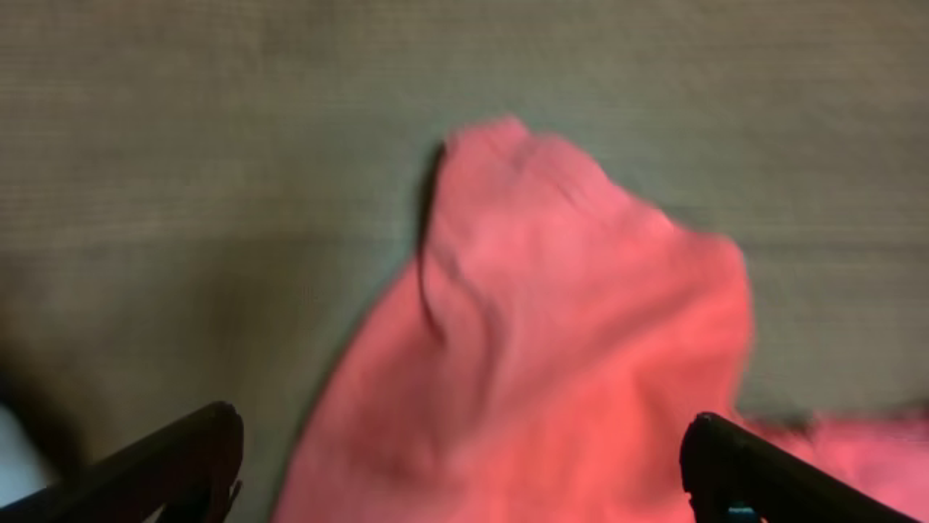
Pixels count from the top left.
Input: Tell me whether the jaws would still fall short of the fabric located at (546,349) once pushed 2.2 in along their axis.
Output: yep
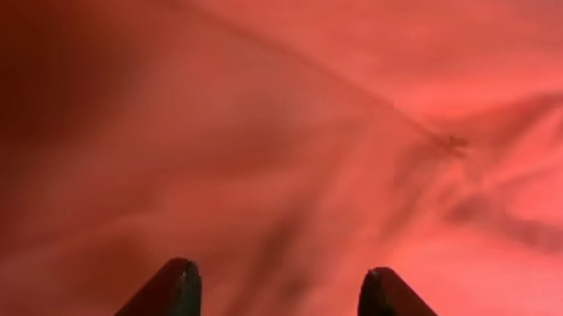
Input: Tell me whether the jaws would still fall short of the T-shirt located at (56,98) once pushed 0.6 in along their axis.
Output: yep
